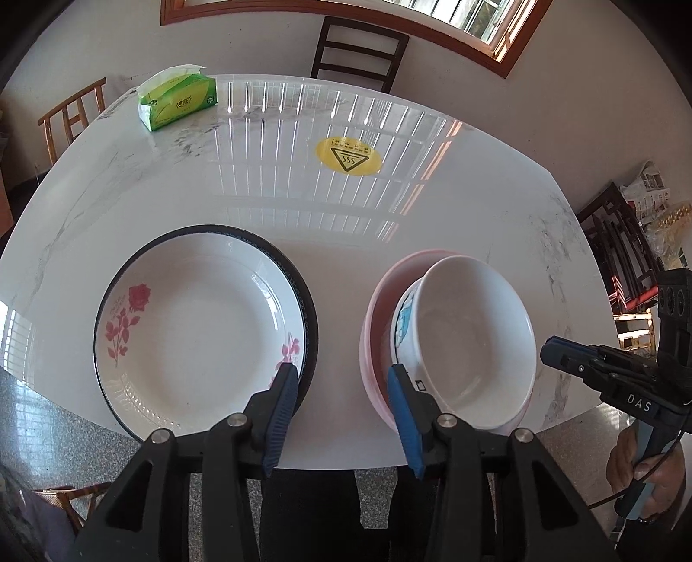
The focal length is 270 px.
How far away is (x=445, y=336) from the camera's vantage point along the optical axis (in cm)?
17.6

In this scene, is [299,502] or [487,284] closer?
[487,284]

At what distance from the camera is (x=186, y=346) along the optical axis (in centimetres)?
18.3

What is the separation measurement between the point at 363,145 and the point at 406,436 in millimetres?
394

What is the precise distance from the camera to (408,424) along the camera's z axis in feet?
0.270

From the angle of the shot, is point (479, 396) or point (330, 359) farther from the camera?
point (330, 359)

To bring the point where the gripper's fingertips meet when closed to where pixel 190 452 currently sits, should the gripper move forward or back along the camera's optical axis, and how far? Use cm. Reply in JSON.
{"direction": "back", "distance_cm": 6.8}

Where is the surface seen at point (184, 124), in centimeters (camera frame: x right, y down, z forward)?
(-25.8, -28.7, 30.8)

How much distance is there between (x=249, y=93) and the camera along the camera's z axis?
0.376 metres

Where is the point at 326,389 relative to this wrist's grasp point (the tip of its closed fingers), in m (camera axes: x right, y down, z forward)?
(-0.012, 0.039, 0.077)

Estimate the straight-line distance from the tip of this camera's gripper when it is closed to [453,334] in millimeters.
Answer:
94

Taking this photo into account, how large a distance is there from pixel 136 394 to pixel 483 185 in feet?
1.827

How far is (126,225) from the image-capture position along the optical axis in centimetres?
22.1

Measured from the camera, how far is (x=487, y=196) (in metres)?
0.384

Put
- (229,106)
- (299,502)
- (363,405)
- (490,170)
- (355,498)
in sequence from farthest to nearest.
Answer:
(490,170) → (229,106) → (355,498) → (299,502) → (363,405)

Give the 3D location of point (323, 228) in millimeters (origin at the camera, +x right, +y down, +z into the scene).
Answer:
(-19, -75, 272)

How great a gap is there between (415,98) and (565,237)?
3.002 ft

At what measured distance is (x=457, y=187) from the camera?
368mm

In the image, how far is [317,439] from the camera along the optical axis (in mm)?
189

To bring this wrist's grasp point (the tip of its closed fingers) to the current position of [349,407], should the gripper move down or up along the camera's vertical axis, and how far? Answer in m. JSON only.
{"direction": "down", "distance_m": 0.055}

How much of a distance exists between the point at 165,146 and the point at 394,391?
425 mm

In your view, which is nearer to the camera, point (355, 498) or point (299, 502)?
point (299, 502)

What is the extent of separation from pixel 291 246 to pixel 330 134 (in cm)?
22.6

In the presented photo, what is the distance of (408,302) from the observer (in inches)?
5.65

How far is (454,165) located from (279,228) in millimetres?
344

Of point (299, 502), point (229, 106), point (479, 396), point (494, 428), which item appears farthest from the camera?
point (229, 106)

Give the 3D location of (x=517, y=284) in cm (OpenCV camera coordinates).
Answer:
(24.6, -2.0, 31.3)
